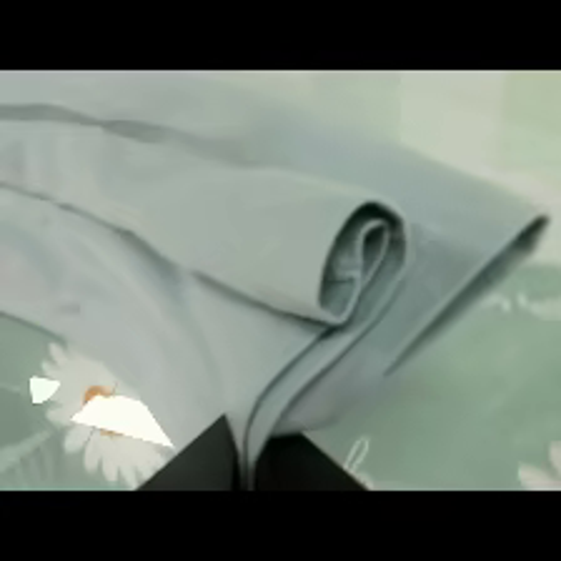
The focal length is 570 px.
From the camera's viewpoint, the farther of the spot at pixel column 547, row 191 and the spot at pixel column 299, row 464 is the spot at pixel column 547, row 191.
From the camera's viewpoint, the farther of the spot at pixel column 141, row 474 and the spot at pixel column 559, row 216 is the spot at pixel column 141, row 474.
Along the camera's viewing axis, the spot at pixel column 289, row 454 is 152 millimeters out.
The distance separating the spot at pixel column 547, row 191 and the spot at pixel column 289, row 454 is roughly 169 millimeters.
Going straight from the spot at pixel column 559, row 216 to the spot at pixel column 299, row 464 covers 167 millimeters.
